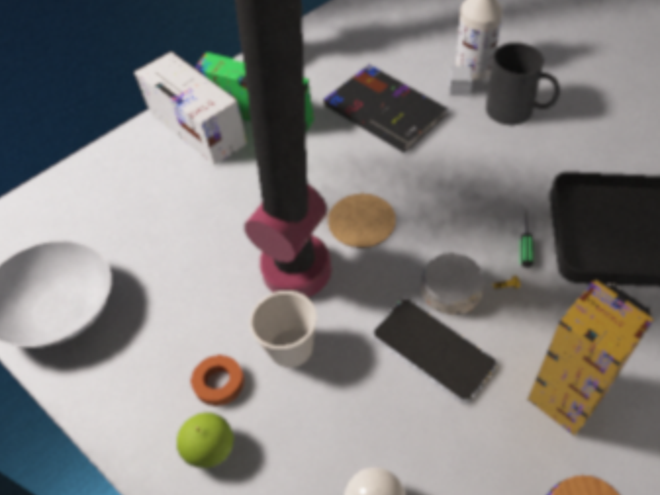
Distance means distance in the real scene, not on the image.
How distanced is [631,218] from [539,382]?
356 millimetres

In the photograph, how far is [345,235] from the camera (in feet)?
3.23

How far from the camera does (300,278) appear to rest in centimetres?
90.9

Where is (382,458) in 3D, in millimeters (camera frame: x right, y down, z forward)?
(62, 251, 791)

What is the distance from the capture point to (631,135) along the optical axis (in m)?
1.07

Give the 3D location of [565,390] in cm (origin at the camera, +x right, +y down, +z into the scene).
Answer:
(26.6, 16.3, 73.2)

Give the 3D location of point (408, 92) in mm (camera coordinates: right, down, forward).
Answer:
(133, -262, 1139)

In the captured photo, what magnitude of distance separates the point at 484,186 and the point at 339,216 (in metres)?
0.23

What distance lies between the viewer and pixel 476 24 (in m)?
1.08

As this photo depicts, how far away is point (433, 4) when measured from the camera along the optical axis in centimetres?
130.5

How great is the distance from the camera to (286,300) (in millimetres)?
858

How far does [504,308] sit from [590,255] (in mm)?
160

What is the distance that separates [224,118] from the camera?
1.04 meters

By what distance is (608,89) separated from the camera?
44.88 inches

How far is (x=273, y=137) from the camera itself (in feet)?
2.29
